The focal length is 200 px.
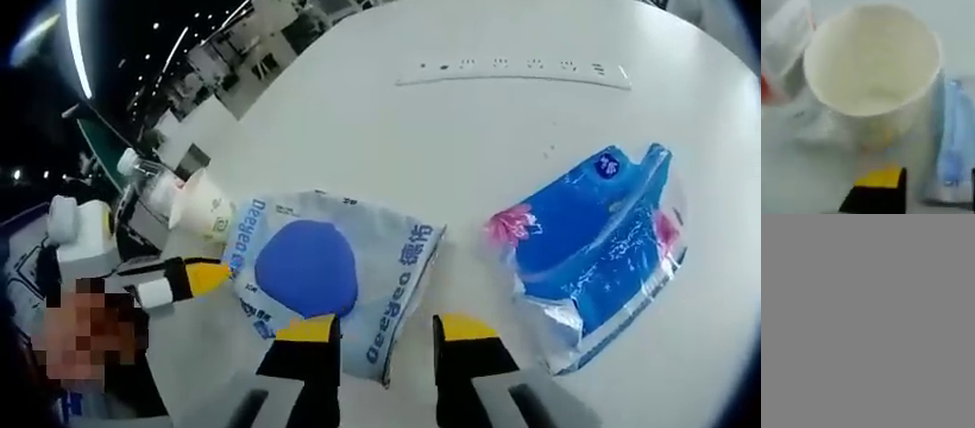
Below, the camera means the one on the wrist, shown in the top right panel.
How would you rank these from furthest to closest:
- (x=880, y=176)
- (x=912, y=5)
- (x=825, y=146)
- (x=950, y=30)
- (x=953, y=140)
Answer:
(x=912, y=5)
(x=950, y=30)
(x=825, y=146)
(x=953, y=140)
(x=880, y=176)

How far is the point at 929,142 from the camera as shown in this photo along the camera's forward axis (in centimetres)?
14.8

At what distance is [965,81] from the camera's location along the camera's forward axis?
151 millimetres

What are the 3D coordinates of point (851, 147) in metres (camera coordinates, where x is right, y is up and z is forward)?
(-0.014, -0.031, 0.154)

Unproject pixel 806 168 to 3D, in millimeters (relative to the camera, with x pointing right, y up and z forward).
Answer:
(-52, -48, 149)

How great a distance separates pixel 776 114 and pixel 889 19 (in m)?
0.134

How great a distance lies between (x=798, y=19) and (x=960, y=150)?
0.424 feet

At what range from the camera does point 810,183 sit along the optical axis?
14.2 centimetres

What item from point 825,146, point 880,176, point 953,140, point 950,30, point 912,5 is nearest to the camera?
point 880,176

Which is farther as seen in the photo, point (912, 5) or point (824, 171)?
point (912, 5)

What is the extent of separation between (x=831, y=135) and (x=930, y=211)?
0.095 m

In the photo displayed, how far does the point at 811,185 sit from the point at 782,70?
9.4cm

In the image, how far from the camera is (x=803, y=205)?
0.134 metres

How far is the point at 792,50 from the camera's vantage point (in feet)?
0.276

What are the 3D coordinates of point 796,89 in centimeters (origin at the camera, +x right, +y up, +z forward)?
(-3.7, 0.8, 9.6)

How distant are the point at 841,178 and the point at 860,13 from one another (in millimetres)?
113

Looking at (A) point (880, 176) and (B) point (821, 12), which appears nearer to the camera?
(A) point (880, 176)

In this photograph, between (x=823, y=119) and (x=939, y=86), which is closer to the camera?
(x=939, y=86)

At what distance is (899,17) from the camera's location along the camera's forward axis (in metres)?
0.105

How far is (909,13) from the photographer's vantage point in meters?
0.101

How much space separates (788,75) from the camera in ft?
0.291

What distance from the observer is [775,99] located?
0.316 ft

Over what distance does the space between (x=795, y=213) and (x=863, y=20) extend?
0.474 feet
